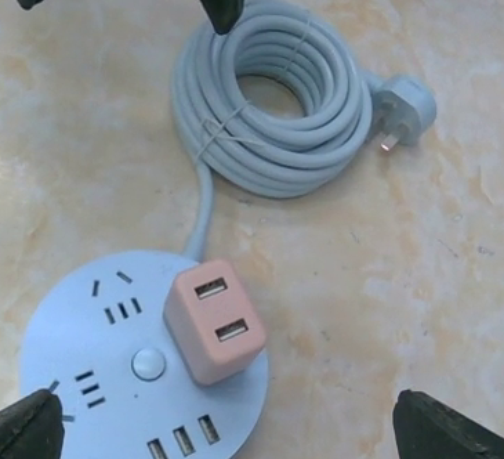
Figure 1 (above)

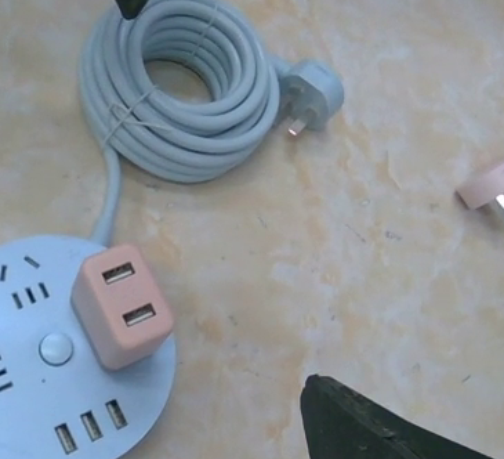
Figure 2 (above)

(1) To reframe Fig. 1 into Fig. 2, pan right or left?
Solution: right
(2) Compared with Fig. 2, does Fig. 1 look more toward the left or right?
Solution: left
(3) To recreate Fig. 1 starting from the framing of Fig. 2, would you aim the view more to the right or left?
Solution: left
